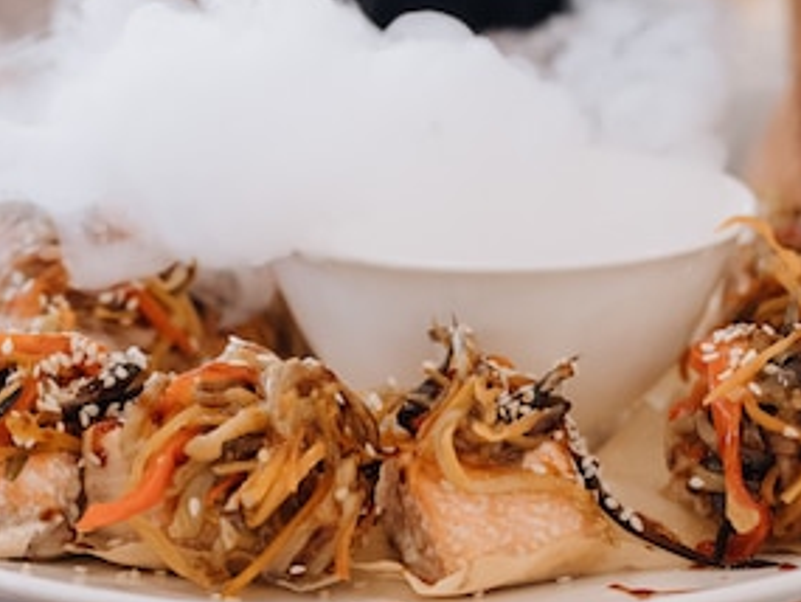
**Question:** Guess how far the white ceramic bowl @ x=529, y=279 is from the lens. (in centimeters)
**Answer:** ~65.1 cm

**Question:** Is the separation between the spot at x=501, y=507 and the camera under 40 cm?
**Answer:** No

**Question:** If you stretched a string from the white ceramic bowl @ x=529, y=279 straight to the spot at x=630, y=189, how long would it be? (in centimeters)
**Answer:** ~10.3 cm

